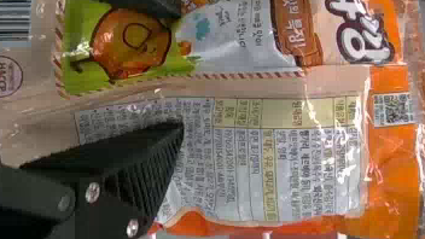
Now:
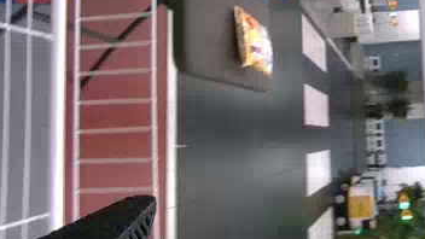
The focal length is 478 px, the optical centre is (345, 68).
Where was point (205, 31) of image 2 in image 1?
out of view
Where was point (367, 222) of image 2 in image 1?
out of view
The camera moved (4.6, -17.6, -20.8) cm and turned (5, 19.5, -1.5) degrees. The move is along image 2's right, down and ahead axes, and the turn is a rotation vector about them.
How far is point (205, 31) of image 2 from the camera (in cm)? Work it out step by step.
In image 1: out of view, so can't triangulate
Depth by eye: about 125.3 cm
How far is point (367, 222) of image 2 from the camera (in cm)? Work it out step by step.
In image 1: out of view, so can't triangulate
Depth by eye: about 724.9 cm
